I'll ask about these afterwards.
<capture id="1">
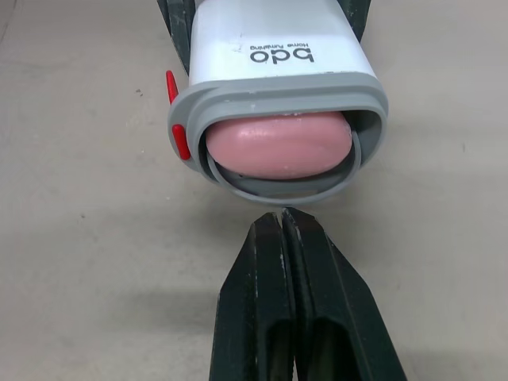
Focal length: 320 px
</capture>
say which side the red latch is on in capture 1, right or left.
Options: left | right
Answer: left
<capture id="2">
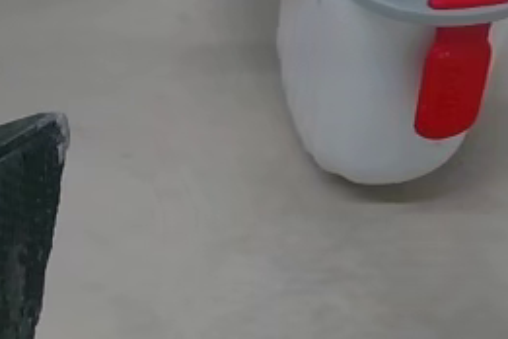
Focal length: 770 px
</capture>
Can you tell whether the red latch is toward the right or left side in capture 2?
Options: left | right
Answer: right
